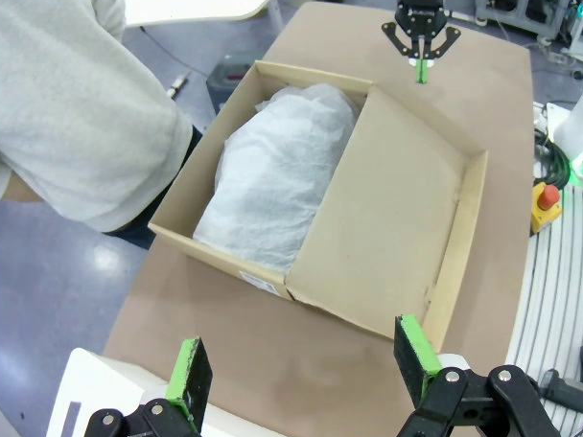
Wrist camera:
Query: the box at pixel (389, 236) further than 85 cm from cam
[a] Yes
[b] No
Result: [b] No
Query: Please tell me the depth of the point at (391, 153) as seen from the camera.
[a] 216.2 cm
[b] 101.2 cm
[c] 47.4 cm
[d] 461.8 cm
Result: [c] 47.4 cm
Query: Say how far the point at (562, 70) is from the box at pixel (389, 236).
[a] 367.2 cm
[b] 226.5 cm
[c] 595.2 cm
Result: [b] 226.5 cm
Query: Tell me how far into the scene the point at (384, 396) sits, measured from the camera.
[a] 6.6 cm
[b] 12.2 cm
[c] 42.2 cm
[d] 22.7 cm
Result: [c] 42.2 cm
